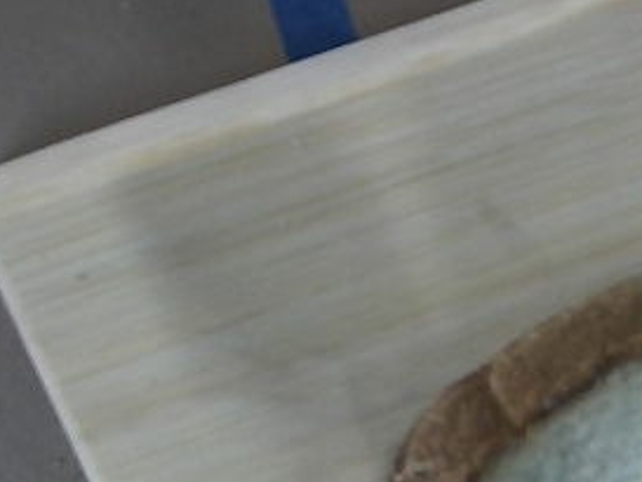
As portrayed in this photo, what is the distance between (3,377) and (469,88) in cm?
7.6

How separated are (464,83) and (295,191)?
0.025m

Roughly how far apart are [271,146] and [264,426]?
39mm

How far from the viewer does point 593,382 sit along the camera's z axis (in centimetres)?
14.5

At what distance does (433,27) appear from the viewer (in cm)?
14.2

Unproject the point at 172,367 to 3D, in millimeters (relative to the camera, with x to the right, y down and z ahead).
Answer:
(-19, 16, 144)

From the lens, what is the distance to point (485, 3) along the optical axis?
145 mm

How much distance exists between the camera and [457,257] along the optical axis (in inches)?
5.70

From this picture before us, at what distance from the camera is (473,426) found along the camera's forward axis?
0.485ft

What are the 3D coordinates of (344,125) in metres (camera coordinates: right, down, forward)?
(0.003, -0.014, 0.136)

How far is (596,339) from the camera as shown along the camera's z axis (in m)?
0.146

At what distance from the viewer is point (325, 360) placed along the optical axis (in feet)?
0.482

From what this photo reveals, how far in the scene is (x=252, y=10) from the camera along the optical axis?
143mm

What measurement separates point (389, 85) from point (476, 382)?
44mm

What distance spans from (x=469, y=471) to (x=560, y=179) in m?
0.041

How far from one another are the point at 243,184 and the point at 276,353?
24 mm

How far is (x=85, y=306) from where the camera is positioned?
139mm

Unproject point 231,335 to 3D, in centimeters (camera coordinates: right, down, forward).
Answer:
(-1.2, 1.2, 14.3)
